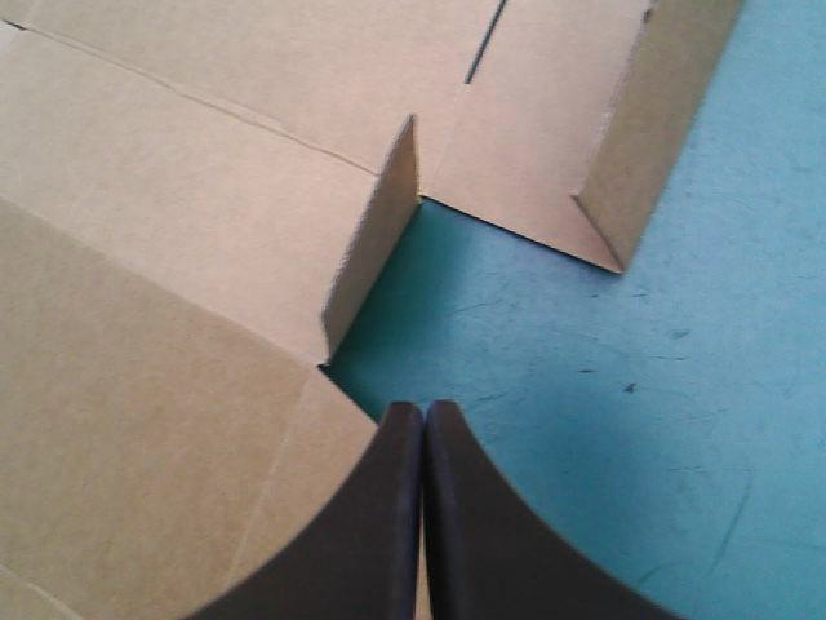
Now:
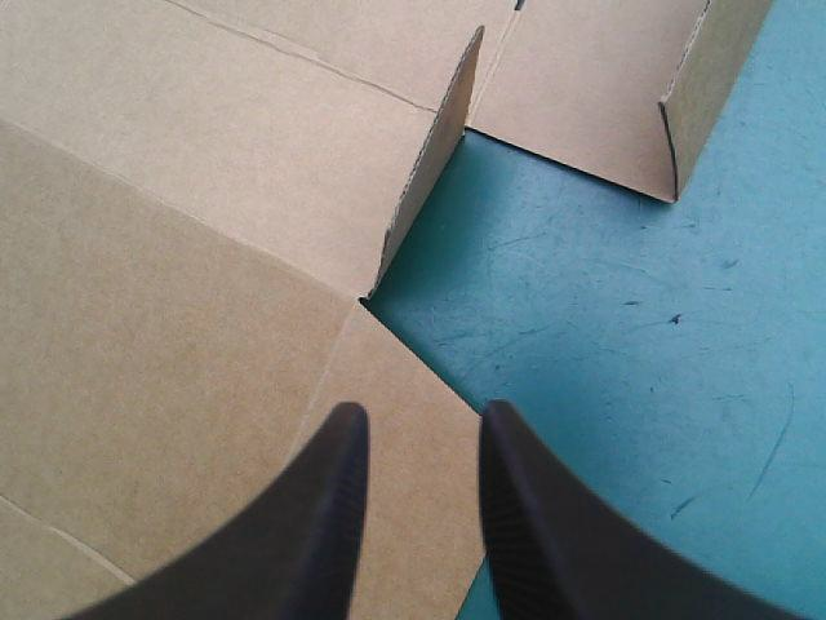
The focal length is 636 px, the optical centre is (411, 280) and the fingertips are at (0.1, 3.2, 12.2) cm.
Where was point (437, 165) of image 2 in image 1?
[388, 235]
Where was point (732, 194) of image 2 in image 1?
[681, 264]
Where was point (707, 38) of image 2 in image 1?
[620, 130]
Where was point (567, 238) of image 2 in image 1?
[522, 305]
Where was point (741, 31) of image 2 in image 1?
[670, 112]
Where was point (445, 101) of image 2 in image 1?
[379, 185]
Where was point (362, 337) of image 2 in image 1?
[320, 403]
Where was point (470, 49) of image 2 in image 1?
[403, 137]
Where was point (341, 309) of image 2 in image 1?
[300, 375]
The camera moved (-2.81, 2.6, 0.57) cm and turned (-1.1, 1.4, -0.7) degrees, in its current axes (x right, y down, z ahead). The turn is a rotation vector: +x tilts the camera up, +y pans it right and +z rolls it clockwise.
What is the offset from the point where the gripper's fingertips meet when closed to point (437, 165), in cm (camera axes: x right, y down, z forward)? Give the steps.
In image 1: (388, 235)
Lens distortion: small
With the camera's turn undone = (388, 235) rotated by (1.1, -1.4, 0.7) degrees = (373, 222)
Shift in x = 373 − 437 = -64 px
Pixels from centre = 373 − 411 = -38 px
Depth = (focal length × move right − pixels from centre × move ahead) ÷ shift = (636 × (-2.81) − (-38) × 0.57) ÷ (-64) = (-1787.16 − (-21.66)) ÷ (-64) = -1765.5 ÷ (-64) = 27.6 cm
Right of the camera = (x − centre x) × depth ÷ focal length = (437 − 411) × 27.6 ÷ 636 = 1.1 cm
Down from the camera = (y − centre y) × depth ÷ focal length = (165 − 280) × 27.6 ÷ 636 = -5.0 cm
Offset = (right, down, depth) − fingertips = (1.1, -5.0, 27.6) − (0.1, 3.2, 12.2) = (1.0, -8.2, 15.4) cm
If I closed now, would that point be between the fingertips? no
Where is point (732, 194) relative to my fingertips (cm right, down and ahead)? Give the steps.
In image 1: (681, 264)
Lens distortion: small
With the camera's turn undone = (681, 264) rotated by (1.1, -1.4, 0.7) degrees = (663, 255)
Shift in x = 663 − 732 = -69 px
Pixels from centre = 663 − 411 = 252 px
Depth = (focal length × move right − pixels from centre × move ahead) ÷ shift = (636 × (-2.81) − 252 × 0.57) ÷ (-69) = (-1787.16 − 143.64) ÷ (-69) = -1930.8 ÷ (-69) = 28.0 cm
Right of the camera ≈ 14.0 cm
Down from the camera ≈ -3.7 cm
Offset = (right, down, depth) − fingertips = (14.0, -3.7, 28.0) − (0.1, 3.2, 12.2) = (13.9, -6.9, 15.8) cm
If I closed now, would that point be between the fingertips? no
